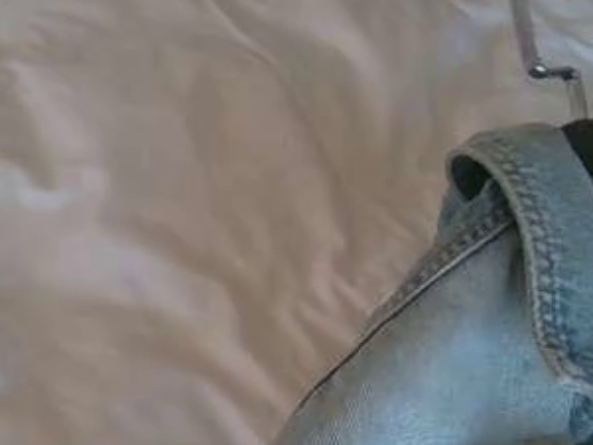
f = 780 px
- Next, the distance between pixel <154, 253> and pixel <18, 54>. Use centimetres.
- Around 24.5 cm, point to point.
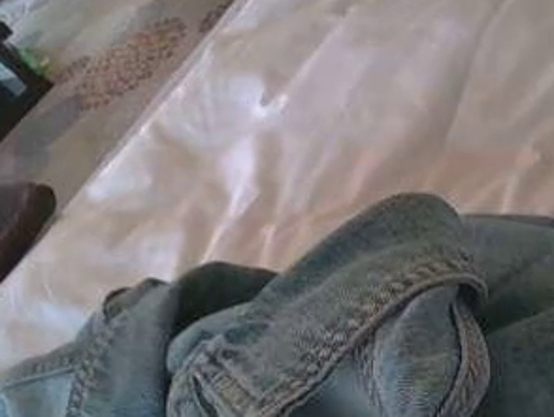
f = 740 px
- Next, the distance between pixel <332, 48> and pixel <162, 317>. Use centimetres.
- Around 47.2 cm, point to point.
